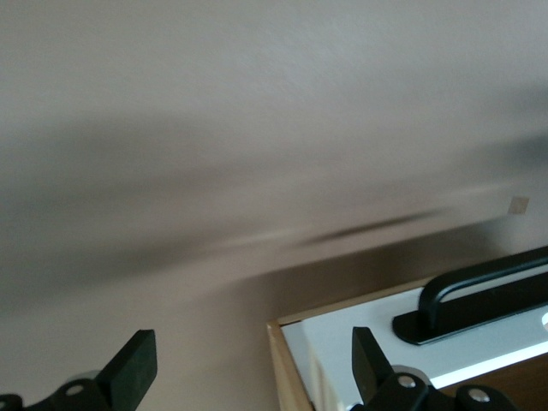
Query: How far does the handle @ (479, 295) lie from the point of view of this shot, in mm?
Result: 248 millimeters
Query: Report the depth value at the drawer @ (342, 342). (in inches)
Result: 9.0 inches
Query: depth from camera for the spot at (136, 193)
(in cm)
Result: 30.2 centimeters
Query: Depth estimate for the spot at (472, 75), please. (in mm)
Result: 354 millimeters
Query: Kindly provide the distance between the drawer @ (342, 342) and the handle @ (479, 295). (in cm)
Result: 11.2 centimeters
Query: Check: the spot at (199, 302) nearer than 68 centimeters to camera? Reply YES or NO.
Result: YES
